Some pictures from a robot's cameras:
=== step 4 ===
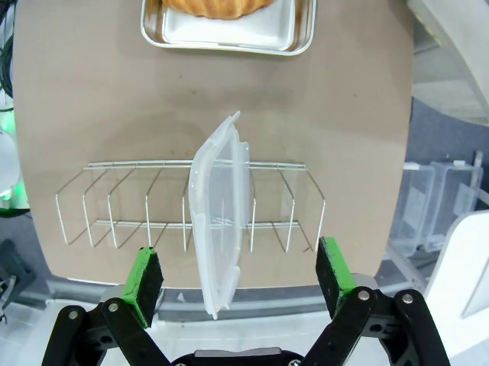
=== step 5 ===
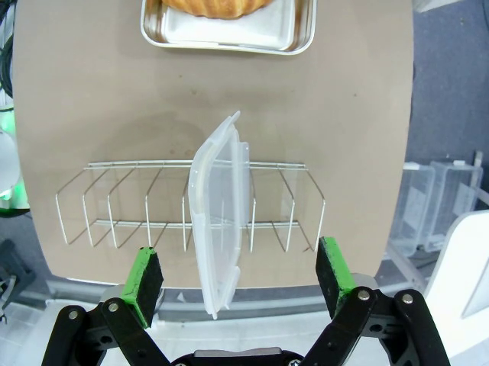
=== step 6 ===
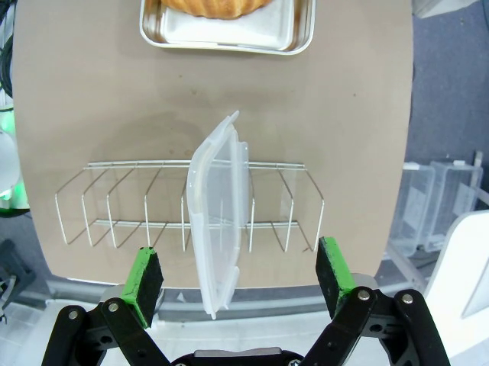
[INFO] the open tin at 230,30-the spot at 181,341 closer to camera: the open tin at 230,30
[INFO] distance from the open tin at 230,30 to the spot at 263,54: 52 millimetres
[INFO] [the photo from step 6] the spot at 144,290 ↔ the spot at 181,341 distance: 1623 millimetres
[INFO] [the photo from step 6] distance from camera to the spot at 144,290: 106 millimetres
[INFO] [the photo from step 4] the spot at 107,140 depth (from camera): 346 millimetres
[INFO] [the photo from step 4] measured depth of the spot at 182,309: 1602 millimetres
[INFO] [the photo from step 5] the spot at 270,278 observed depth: 426 millimetres
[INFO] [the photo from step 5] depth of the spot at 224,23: 305 millimetres
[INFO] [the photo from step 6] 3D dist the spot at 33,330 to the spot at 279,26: 2182 millimetres
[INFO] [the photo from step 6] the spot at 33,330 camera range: 1320 millimetres
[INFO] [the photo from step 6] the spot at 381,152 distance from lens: 367 millimetres
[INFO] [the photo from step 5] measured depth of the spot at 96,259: 406 millimetres
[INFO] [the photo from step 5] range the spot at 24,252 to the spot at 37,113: 1775 millimetres
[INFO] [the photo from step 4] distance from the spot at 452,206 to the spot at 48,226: 1887 millimetres
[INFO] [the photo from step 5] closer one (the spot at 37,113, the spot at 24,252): the spot at 37,113
